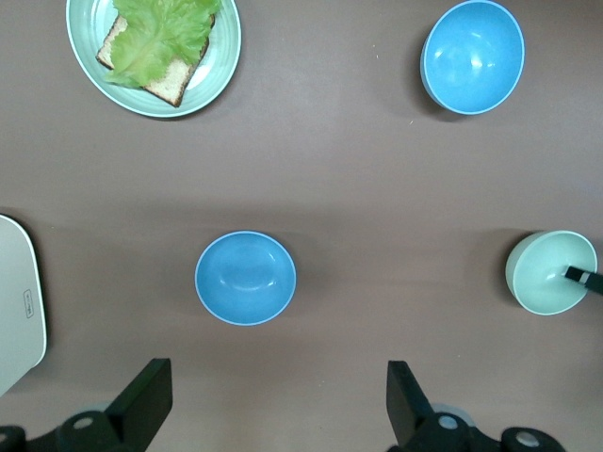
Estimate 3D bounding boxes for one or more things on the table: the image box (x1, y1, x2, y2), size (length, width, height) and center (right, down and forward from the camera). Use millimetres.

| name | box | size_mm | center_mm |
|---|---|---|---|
| blue bowl | [195, 231, 297, 326] | [133, 130, 34] | [-78, 72, 523] |
| mint green bowl | [506, 231, 597, 315] | [148, 133, 39] | [385, 69, 567] |

